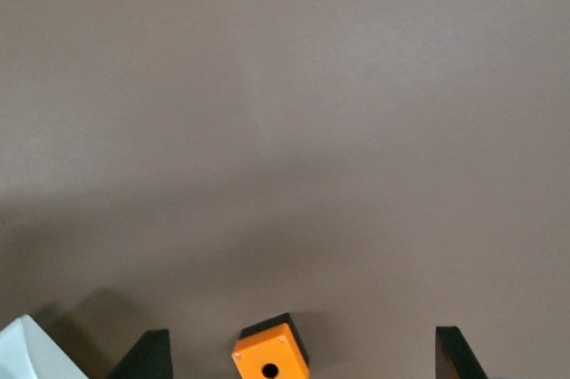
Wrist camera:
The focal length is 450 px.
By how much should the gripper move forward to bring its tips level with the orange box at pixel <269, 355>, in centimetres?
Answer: 37.0
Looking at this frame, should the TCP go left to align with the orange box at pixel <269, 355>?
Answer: Yes.
